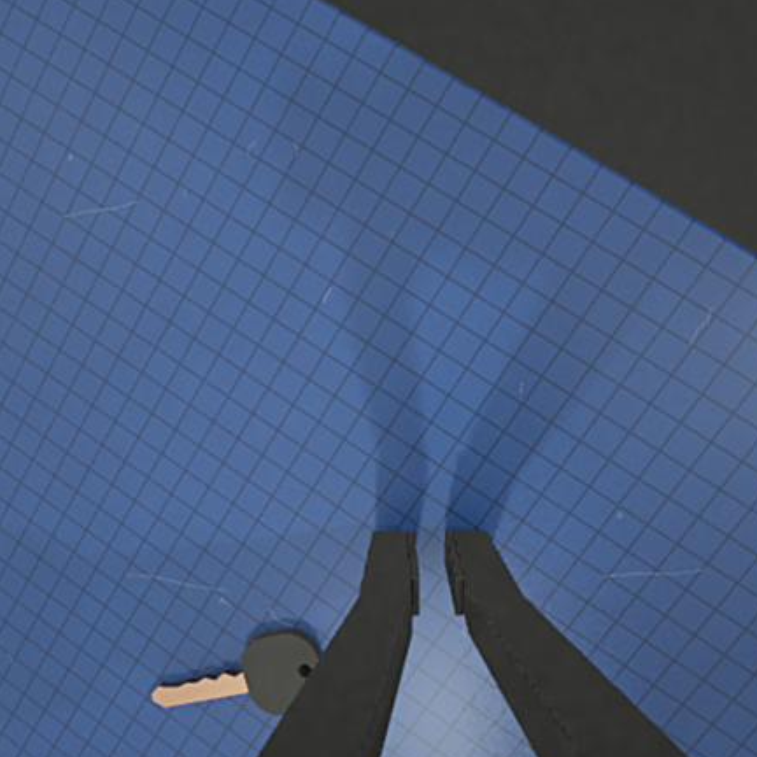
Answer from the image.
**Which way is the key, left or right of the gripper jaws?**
left

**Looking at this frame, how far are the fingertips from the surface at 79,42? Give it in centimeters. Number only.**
16.5

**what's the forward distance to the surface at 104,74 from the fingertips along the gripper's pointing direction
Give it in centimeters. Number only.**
3.0

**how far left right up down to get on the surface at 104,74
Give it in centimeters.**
left: 8.8 and up: 12.3

